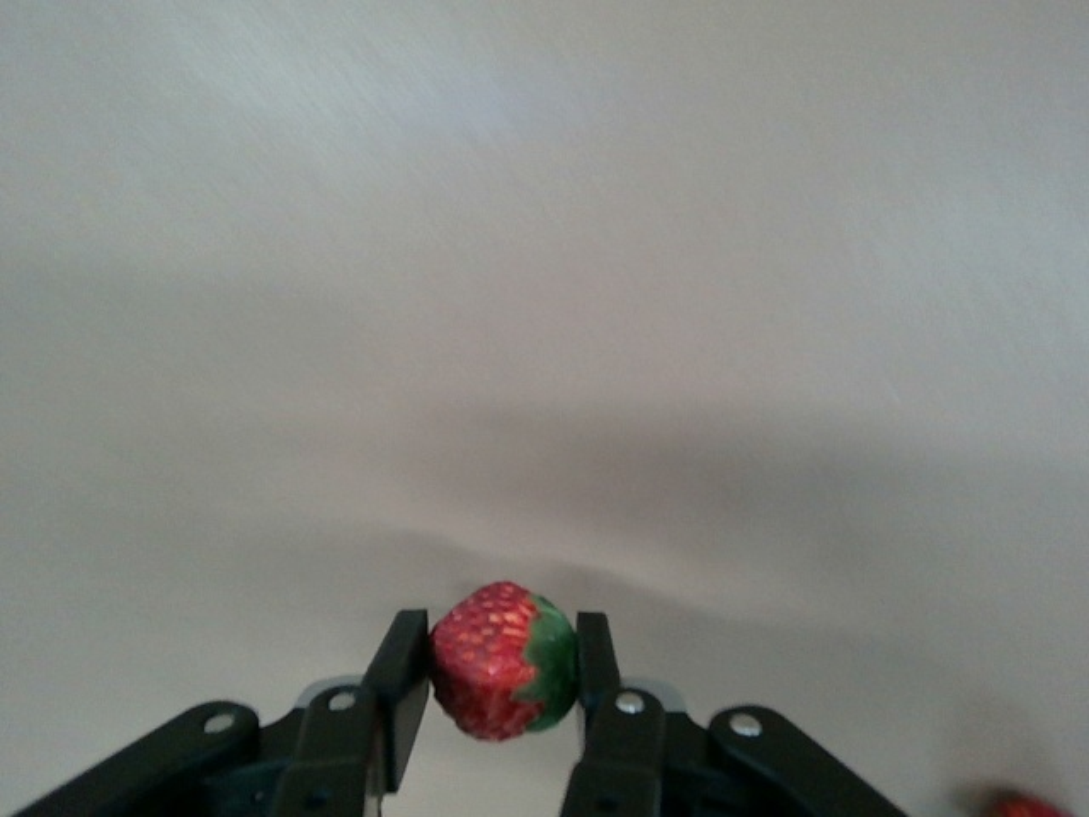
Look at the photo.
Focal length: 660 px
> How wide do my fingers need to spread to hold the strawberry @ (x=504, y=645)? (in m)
About 0.030 metres.
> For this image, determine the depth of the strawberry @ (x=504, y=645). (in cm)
About 13.4 centimetres.
